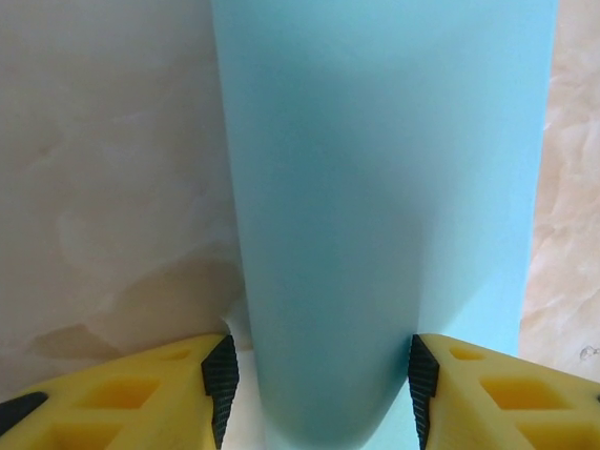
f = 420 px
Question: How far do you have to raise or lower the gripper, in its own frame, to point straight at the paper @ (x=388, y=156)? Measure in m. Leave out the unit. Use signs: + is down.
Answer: -0.042

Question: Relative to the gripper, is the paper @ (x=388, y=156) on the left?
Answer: No

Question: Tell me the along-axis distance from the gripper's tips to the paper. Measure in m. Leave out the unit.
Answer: 0.014

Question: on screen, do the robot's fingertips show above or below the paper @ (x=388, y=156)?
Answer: Below

